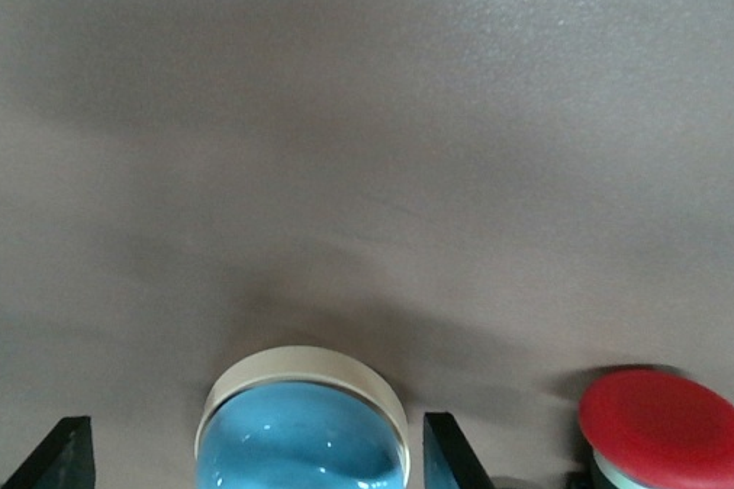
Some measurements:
TCP lateral offset to the red button	Right 9.6 cm
